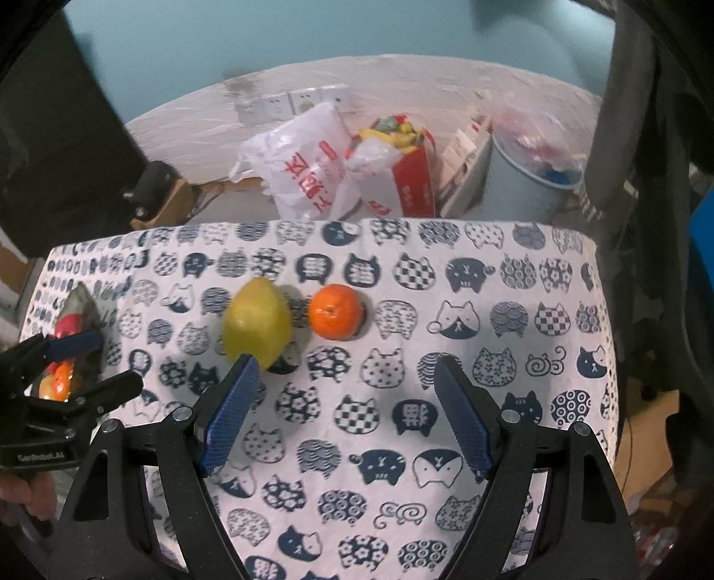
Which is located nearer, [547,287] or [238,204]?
[547,287]

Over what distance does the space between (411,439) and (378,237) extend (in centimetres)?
19.1

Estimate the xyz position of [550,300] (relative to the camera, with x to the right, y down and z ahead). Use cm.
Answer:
(20.5, 1.1, 21.8)

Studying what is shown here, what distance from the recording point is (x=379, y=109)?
60.4 centimetres

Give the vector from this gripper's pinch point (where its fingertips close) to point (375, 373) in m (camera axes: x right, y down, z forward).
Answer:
(0.026, 0.038, 0.106)

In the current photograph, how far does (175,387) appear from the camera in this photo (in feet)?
0.806

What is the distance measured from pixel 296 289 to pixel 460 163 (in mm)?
550

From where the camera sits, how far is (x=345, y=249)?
27.2cm

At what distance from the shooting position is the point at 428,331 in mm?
241

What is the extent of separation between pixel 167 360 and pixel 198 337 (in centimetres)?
5.1

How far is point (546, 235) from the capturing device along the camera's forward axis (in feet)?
0.765

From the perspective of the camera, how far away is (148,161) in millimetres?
811

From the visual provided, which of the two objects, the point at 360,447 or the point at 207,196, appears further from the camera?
the point at 207,196

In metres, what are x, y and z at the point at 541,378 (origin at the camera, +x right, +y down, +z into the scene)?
(0.179, 0.081, 0.194)

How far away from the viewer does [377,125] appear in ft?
1.879

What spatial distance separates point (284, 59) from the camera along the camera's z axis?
495mm

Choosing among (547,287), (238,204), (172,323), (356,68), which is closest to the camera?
(547,287)

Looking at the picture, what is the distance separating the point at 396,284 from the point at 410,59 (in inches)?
22.59

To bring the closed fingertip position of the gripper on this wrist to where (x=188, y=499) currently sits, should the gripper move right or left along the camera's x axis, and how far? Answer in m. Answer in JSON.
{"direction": "left", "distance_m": 0.037}

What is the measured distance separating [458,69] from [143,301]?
764mm

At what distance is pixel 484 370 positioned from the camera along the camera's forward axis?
0.709 feet

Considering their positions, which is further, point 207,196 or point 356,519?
point 207,196

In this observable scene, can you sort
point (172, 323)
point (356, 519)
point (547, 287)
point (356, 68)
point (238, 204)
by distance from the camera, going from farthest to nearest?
point (238, 204), point (356, 68), point (172, 323), point (547, 287), point (356, 519)

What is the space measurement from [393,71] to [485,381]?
664 mm

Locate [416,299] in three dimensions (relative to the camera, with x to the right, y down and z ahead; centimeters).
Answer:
(6.7, 0.9, 25.1)

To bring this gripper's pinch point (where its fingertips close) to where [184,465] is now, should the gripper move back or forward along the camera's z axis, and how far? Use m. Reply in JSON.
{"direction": "back", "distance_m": 0.079}

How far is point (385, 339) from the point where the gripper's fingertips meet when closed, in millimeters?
120
